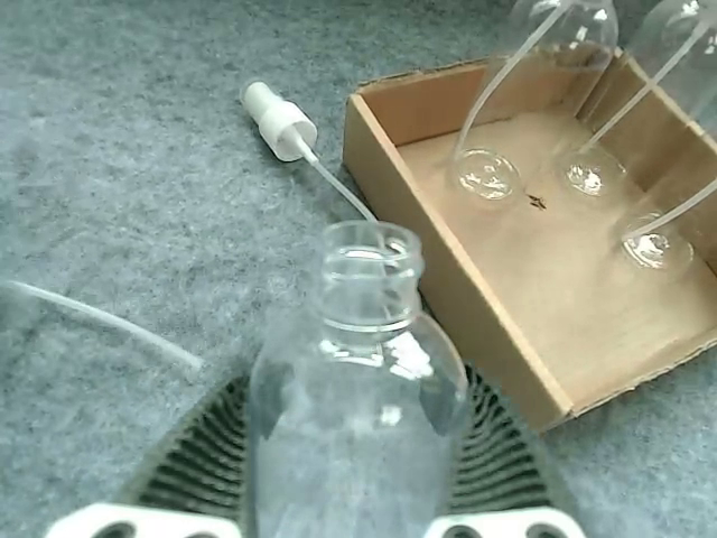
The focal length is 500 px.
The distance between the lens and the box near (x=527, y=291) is 22.9 centimeters.
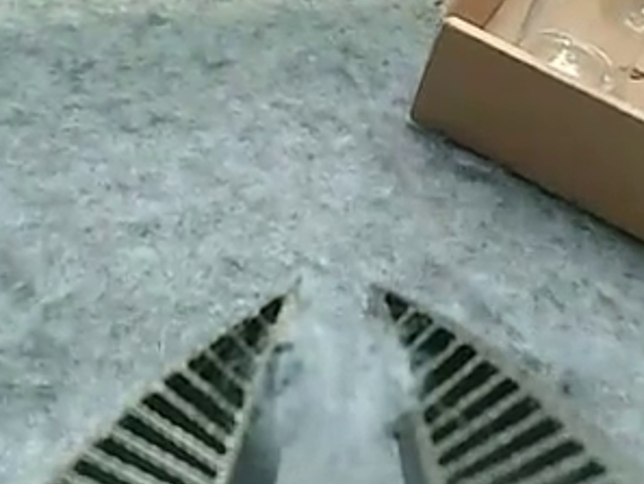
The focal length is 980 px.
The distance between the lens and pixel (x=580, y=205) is 30.1 centimeters.
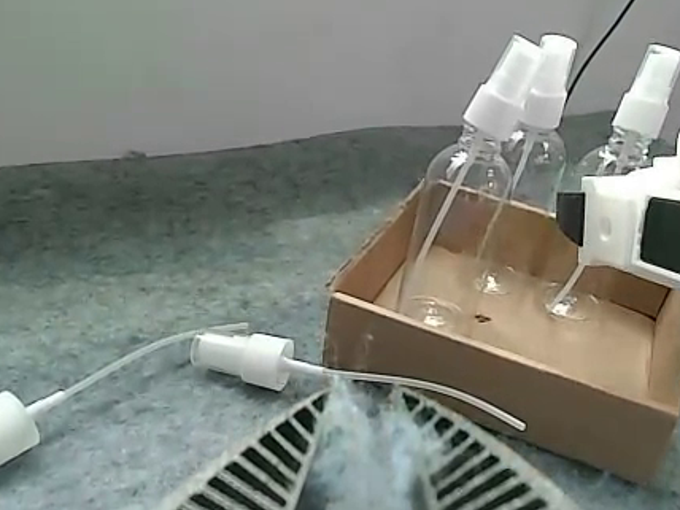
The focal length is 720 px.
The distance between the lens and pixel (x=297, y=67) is 53.3 centimeters.
